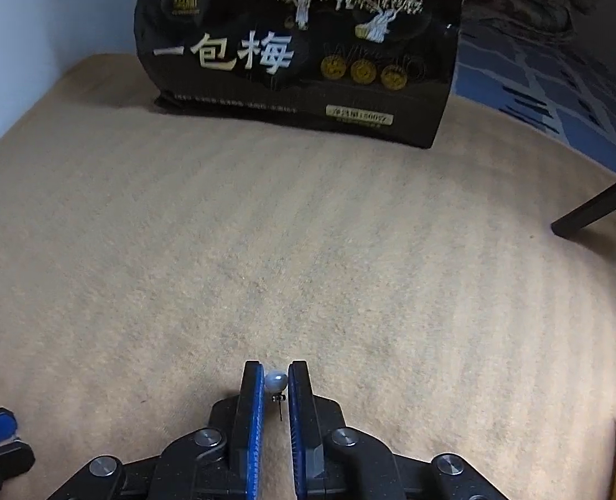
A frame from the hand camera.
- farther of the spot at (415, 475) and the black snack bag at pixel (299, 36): black snack bag at pixel (299, 36)
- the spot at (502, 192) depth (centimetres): 20.9
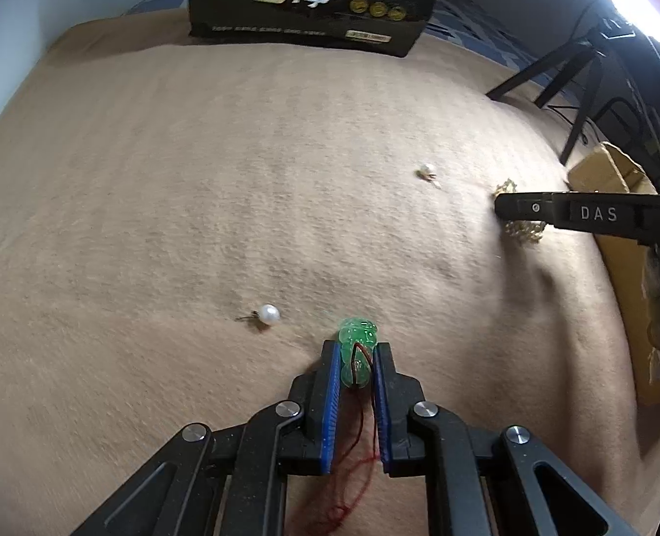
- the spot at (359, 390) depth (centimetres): 12.3
